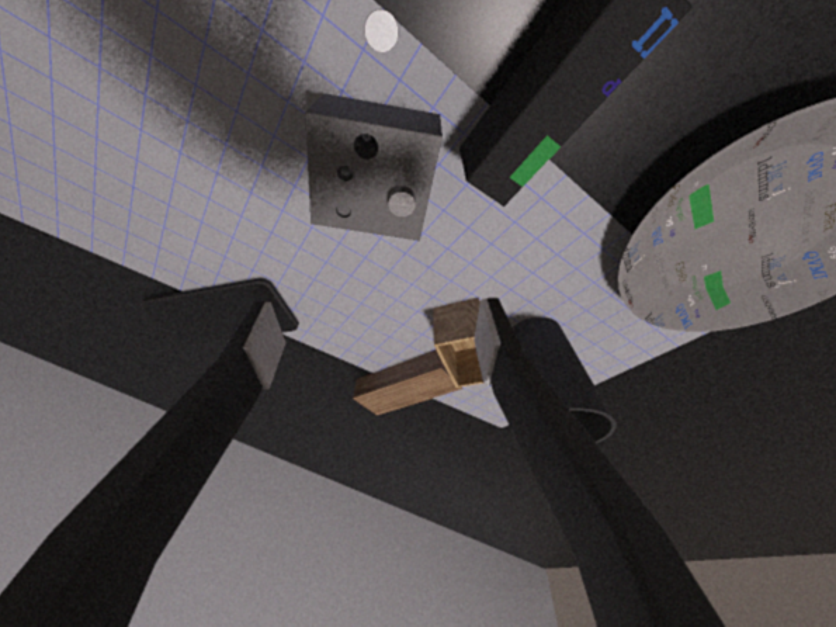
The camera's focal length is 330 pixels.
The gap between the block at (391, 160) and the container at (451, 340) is 10.9 cm.
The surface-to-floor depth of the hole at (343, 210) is 0.4 cm.
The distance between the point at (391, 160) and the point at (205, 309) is 27.0 cm.
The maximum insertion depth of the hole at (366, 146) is 2.8 cm.
